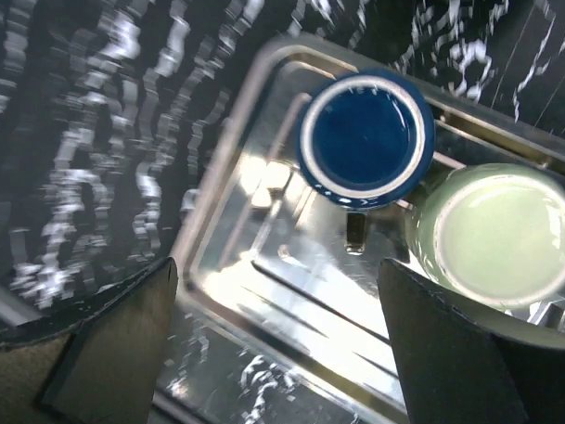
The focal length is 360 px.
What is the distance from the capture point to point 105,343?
3.42 inches

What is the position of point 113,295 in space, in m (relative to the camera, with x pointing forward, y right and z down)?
(0.101, -0.048, 0.024)

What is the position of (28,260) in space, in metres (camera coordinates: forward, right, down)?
(0.385, -0.274, 0.052)

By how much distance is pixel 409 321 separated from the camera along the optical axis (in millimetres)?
111

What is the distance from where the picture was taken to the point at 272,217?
12.41 inches

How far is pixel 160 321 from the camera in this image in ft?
0.410

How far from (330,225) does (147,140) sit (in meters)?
0.189

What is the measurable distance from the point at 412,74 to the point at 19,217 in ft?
1.354

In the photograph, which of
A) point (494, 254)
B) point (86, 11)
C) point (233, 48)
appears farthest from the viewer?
point (86, 11)

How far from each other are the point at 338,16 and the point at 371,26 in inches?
1.12

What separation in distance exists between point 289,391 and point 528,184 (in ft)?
0.827

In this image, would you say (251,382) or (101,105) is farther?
(101,105)

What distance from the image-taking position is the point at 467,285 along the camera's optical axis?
19.8cm

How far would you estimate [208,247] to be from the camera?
0.330 meters

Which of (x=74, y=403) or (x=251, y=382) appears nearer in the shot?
(x=74, y=403)

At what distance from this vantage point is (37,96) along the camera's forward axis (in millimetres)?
370

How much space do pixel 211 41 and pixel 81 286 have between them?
10.80 inches

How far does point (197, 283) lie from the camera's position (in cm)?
33.5

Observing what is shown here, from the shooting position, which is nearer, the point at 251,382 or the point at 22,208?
the point at 251,382

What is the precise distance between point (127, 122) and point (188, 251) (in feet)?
0.453

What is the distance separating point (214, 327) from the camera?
1.101 ft

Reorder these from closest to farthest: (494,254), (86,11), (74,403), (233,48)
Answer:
(74,403)
(494,254)
(233,48)
(86,11)

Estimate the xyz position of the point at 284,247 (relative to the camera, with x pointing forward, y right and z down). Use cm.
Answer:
(31.4, 0.2, 3.1)
